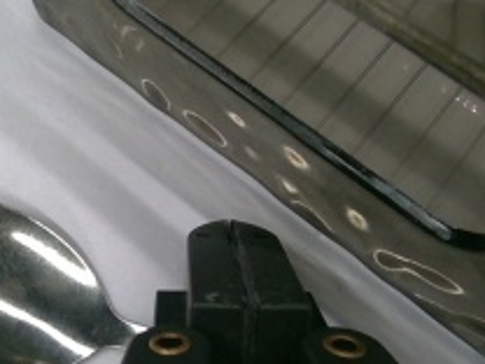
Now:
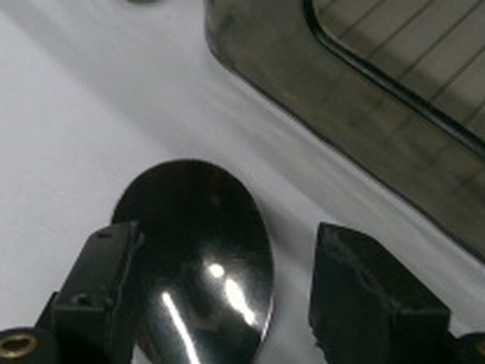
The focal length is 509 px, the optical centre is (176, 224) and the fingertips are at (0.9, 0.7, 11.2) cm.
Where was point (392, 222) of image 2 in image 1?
[230, 190]
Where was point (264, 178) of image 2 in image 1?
[101, 152]
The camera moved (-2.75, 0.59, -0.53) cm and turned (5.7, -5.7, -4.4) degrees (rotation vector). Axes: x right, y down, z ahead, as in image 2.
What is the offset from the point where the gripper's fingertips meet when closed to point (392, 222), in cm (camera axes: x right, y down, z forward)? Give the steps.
Same point in image 1: (230, 190)
Lens distortion: small
Corrected for the turn = (230, 190) rotated by (-5.7, 5.7, 4.4) degrees = (282, 247)
Disparity in x = 282 - 392 = -110 px
Pixels from centre = 282 - 176 = 106 px
Depth = (focal length * move right - pixels from centre * move ahead) / disparity = (509 * (-2.75) - 106 * (-0.53)) / (-110) = (-1399.75 - (-56.18)) / (-110) = -1343.57 / (-110) = 12.2 cm
Right of the camera = (x - centre x) * depth / focal length = (392 - 176) * 12.2 / 509 = 5.2 cm
Down from the camera = (y - centre y) * depth / focal length = (222 - 224) * 12.2 / 509 = 0.0 cm
Offset = (right, down, depth) - fingertips = (5.2, 0.0, 12.2) - (0.9, 0.7, 11.2) = (4.3, -0.7, 1.0) cm
Between the fingers? maybe
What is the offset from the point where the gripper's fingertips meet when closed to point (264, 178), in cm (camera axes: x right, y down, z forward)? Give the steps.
Same point in image 1: (101, 152)
Lens distortion: small
Corrected for the turn = (101, 152) rotated by (-5.7, 5.7, 4.4) degrees = (156, 200)
Disparity in x = 156 - 264 = -108 px
Pixels from centre = 156 - 176 = -20 px
Depth = (focal length * move right - pixels from centre * move ahead) / disparity = (509 * (-2.75) - (-20) * (-0.53)) / (-108) = (-1399.75 - 10.6) / (-108) = -1410.35 / (-108) = 13.1 cm
Right of the camera = (x - centre x) * depth / focal length = (264 - 176) * 13.1 / 509 = 2.3 cm
Down from the camera = (y - centre y) * depth / focal length = (178 - 224) * 13.1 / 509 = -1.2 cm
Offset = (right, down, depth) - fingertips = (2.3, -1.2, 13.1) - (0.9, 0.7, 11.2) = (1.4, -1.9, 1.9) cm
Between the fingers? no
